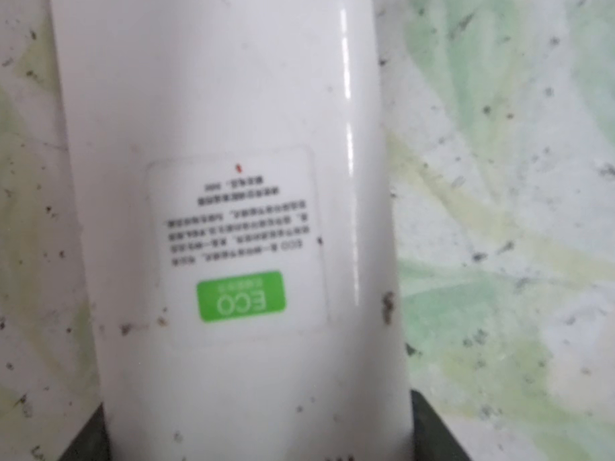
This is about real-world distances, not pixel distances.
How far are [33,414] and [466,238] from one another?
0.11 m

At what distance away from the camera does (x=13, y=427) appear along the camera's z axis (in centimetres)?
10.9

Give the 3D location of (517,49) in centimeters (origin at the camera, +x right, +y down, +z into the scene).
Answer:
(4.0, -3.3, 8.7)

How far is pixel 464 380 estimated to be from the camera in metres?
0.10

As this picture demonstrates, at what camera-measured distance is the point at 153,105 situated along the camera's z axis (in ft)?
0.24

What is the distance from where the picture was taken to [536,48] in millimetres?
87

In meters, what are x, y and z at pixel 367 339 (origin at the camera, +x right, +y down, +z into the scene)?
(0.010, 0.017, 0.084)

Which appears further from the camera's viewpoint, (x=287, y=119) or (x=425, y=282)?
(x=425, y=282)

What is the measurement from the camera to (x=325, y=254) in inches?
3.16

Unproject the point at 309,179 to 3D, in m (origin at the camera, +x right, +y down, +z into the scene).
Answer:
(0.000, -0.009, 0.078)

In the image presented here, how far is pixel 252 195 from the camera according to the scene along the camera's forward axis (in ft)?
0.25

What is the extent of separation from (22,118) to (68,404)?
2.48 inches

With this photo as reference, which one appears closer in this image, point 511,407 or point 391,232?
point 391,232

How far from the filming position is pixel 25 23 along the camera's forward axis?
8.8 centimetres

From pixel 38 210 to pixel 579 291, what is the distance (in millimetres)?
115

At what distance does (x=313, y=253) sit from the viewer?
80 mm

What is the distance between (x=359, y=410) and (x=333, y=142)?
1.75 inches

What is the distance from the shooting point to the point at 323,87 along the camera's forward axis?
7.5 cm

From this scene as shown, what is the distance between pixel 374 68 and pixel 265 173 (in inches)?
0.99

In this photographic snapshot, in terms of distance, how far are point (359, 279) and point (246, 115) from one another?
3.3 cm
